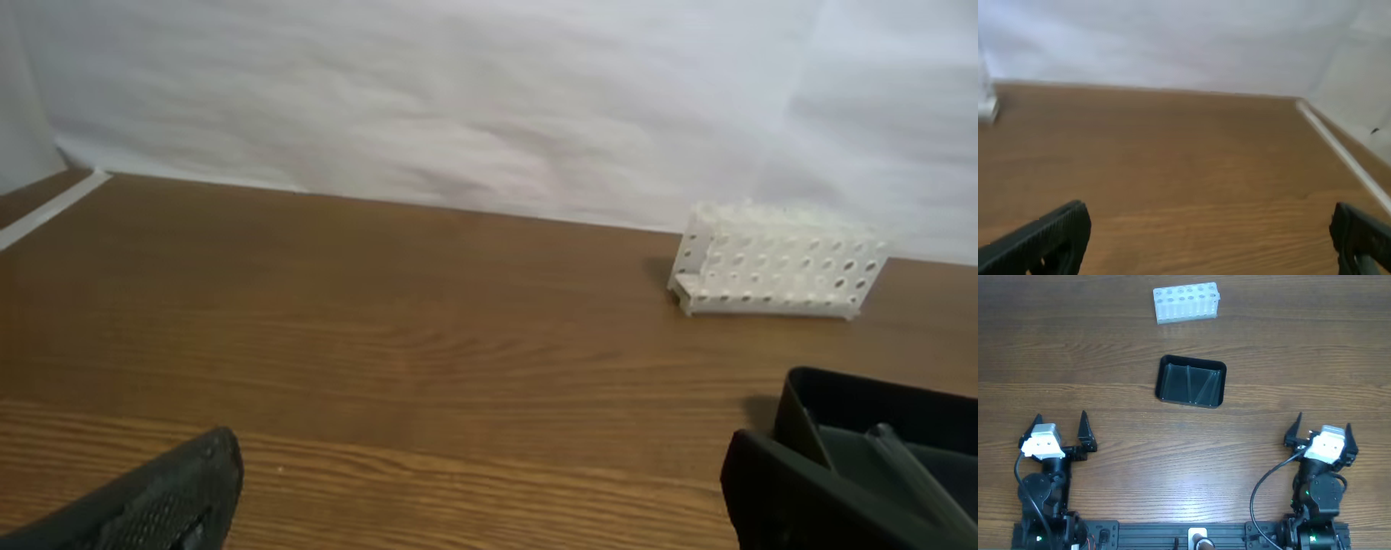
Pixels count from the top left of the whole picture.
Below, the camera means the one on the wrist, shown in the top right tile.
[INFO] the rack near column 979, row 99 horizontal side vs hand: left
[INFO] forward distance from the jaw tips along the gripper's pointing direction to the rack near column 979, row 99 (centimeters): 24.5
